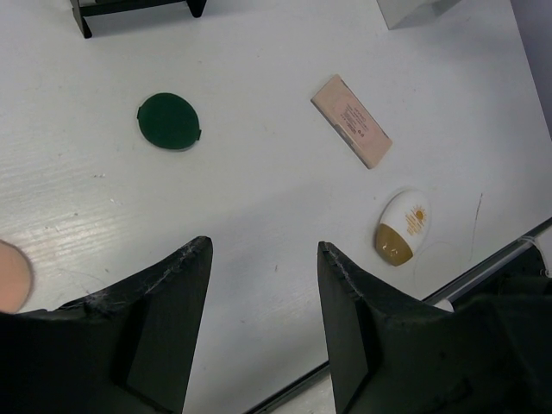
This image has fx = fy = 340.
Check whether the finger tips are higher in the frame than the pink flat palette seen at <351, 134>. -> No.
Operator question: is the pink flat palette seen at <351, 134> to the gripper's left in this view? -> No.
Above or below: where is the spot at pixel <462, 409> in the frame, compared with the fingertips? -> Below.
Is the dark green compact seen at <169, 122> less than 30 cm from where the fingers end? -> Yes.
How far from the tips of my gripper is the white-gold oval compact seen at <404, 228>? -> 267 mm.
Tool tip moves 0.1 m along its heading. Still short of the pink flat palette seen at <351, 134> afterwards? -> Yes.
